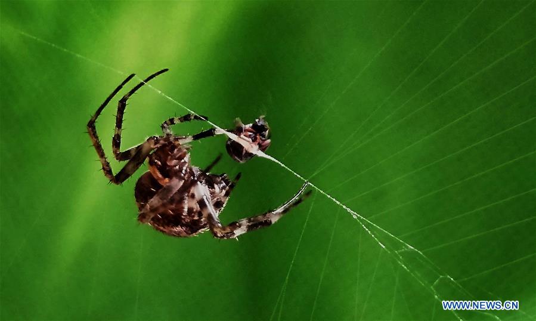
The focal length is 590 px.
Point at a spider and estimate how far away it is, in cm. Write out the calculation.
Position in the image: (183, 181)
Opposite edges: (89, 131), (280, 217)
Span in pixels = √((280 − 89)² + (217 − 131)²) = 209 px
True span ≈ 2.3 cm
Distance from the camera = focal length × true span ÷ span in pixels = 590 × 2.3 ÷ 209 = 6.5 cm
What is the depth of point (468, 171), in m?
0.07
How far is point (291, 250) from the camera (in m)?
0.08
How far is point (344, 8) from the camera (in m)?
0.07
